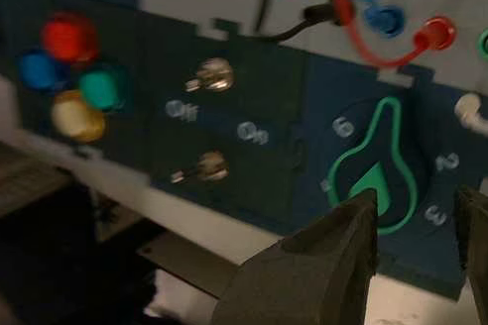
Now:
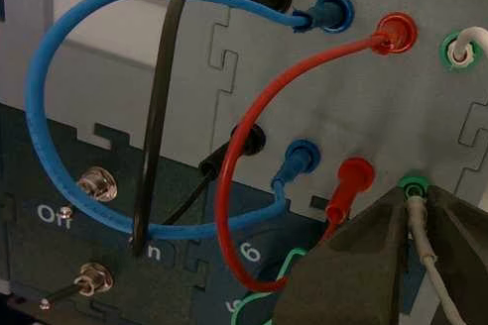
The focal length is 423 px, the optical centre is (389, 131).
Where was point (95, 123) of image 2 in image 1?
[212, 18]
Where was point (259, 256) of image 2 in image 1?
[352, 129]
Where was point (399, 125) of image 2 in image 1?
out of view
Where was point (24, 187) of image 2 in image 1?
[158, 86]
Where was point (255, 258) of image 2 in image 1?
[348, 132]
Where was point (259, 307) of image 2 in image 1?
[353, 165]
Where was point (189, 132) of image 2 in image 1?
[289, 14]
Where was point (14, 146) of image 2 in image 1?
[151, 48]
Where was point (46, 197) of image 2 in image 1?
[174, 95]
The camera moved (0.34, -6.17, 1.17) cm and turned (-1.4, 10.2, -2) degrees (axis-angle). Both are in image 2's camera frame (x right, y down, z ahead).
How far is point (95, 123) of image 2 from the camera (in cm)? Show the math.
Match in image 1: (212, 18)
Lens distortion: small
With the camera's turn undone = (212, 18) rotated by (1.4, -10.2, 2) degrees = (118, -13)
Shift in y = -13 − 123 = -136 px
Pixels from centre = -13 − 131 = -144 px
Depth = (focal length × move down − pixels from centre × move ahead) ÷ shift = (423 × (-6.17) − (-144) × 1.17) ÷ (-136) = (-2609.91 − (-168.48)) ÷ (-136) = -2441.43 ÷ (-136) = 18.0 cm
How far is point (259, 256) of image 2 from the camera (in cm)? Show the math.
Match in image 1: (352, 129)
Lens distortion: small
With the camera's turn undone = (352, 129) rotated by (1.4, -10.2, 2) degrees = (274, 116)
Shift in y = 116 − 256 = -140 px
Pixels from centre = 116 − 131 = -15 px
Depth = (focal length × move down − pixels from centre × move ahead) ÷ shift = (423 × (-6.17) − (-15) × 1.17) ÷ (-140) = (-2609.91 − (-17.55)) ÷ (-140) = -2592.36 ÷ (-140) = 18.5 cm
